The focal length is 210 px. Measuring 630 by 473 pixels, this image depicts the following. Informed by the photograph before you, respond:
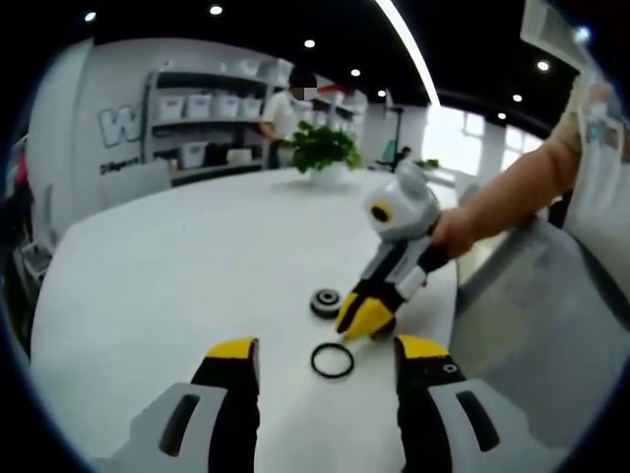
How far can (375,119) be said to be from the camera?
170.48 inches

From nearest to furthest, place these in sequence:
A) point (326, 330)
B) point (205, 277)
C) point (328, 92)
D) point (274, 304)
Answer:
point (326, 330) → point (274, 304) → point (205, 277) → point (328, 92)

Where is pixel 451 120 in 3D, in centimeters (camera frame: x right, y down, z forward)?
(298.3, -284.9, 358.7)

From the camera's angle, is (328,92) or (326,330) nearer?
(326,330)

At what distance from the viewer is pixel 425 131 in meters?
4.016

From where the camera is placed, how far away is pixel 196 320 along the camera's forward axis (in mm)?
220

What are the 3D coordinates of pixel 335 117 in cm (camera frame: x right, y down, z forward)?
(21.5, -217.1, 316.6)

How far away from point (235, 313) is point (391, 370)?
19.8 centimetres

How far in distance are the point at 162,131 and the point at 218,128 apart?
75.5 centimetres

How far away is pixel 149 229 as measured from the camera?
43.1 cm

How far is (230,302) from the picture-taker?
261 mm

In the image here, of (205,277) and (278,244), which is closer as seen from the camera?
(205,277)

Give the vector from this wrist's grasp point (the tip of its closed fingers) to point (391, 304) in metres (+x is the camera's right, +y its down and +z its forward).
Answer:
(0.063, 0.001, 0.074)

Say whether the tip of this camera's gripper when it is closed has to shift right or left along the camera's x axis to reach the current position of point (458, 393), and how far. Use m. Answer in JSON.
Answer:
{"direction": "right", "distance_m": 0.045}

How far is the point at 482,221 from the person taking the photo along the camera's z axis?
8.55 inches

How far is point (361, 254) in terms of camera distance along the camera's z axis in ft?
1.332

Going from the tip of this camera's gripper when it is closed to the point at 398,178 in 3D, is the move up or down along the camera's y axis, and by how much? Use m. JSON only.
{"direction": "up", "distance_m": 0.129}

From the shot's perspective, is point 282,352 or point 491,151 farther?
point 491,151

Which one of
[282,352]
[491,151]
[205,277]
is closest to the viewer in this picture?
[282,352]

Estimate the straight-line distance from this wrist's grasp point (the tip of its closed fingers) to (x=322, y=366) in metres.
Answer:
0.102

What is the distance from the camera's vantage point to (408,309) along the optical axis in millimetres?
272

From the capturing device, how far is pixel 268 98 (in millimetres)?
1983

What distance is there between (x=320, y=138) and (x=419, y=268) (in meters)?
0.752

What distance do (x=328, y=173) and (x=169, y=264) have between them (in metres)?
0.720

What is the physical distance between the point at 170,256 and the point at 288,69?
116.43 inches

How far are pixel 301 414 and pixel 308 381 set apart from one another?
0.121ft

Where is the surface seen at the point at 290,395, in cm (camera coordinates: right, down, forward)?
(-3.0, 14.2, 15.7)
